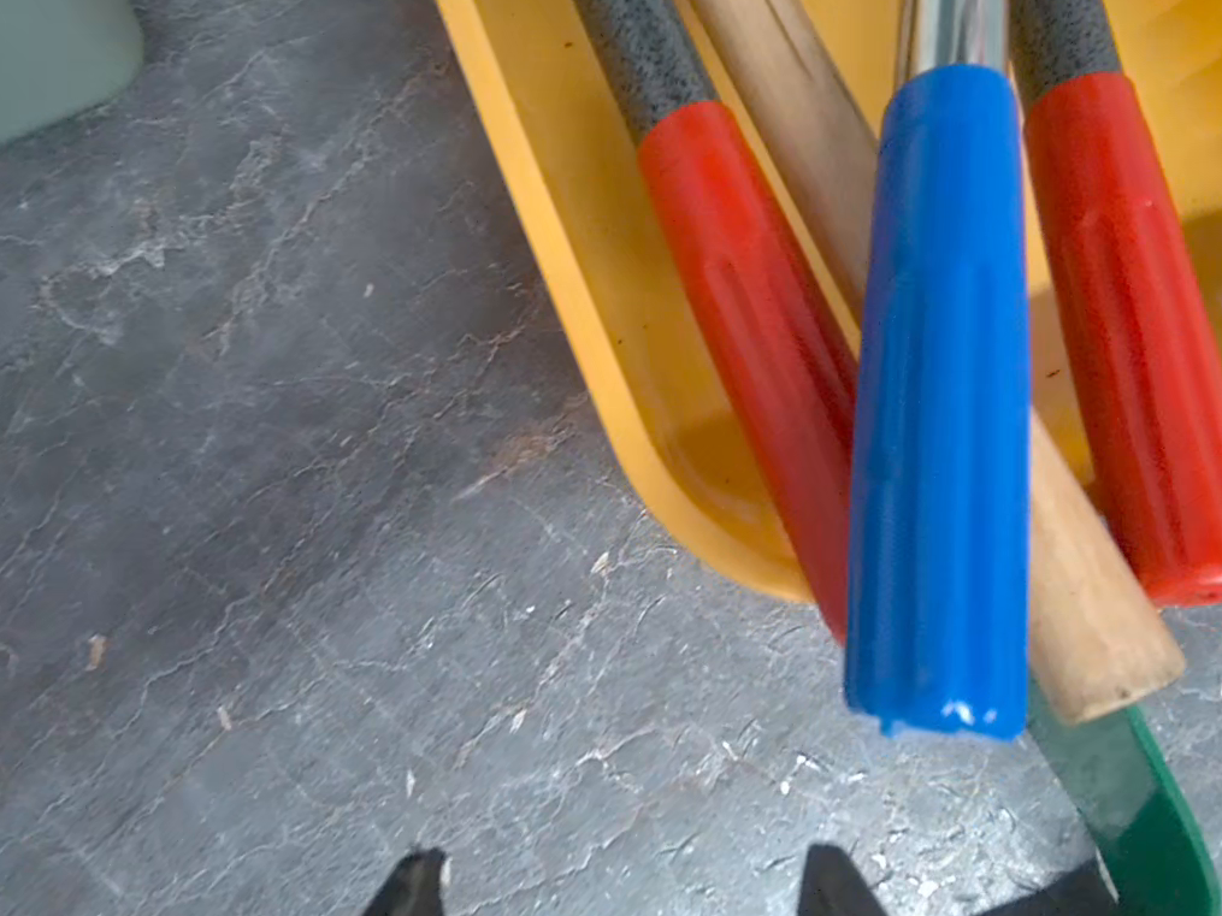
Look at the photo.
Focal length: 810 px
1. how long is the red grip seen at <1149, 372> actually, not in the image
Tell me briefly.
Lengthwise, the red grip seen at <1149, 372> comes in at around 11.3 cm.
